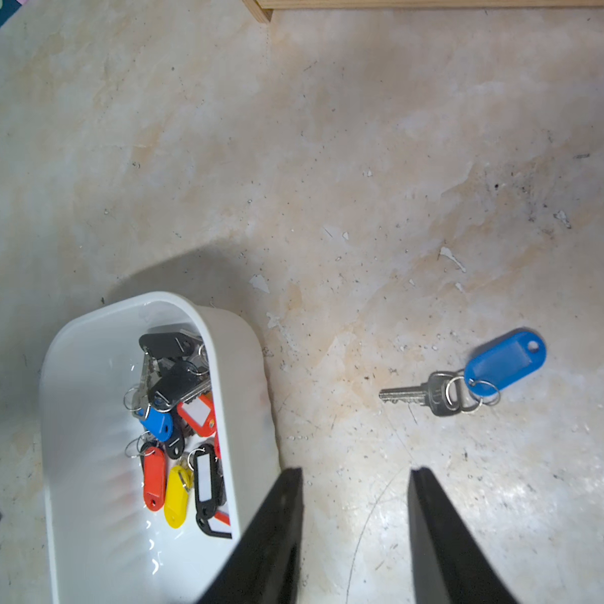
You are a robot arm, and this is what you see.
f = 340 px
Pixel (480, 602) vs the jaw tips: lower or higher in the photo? lower
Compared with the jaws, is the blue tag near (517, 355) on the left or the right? right
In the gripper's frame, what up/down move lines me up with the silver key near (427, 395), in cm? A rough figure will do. down 6
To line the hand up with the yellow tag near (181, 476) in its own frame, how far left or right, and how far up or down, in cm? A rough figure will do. left 12 and down 15
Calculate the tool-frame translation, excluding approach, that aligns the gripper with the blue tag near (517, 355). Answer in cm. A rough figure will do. right 10 and down 3
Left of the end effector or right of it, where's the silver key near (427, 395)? right
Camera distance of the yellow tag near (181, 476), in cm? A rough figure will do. 26
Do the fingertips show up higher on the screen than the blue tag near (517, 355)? no
